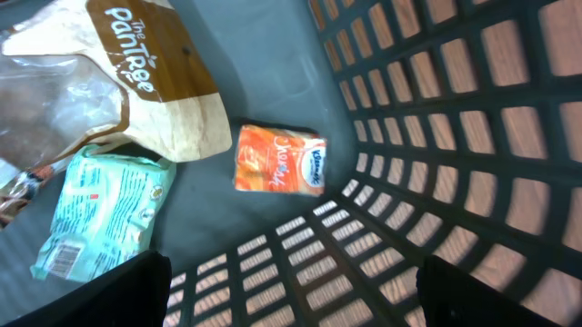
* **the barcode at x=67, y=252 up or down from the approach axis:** Down.
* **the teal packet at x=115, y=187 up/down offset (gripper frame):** 0.039 m down.
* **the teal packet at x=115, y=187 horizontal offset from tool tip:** 0.130 m left.
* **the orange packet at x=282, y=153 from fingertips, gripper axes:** 0.007 m left, then 0.025 m down, then 0.147 m forward.
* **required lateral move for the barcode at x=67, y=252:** Left.
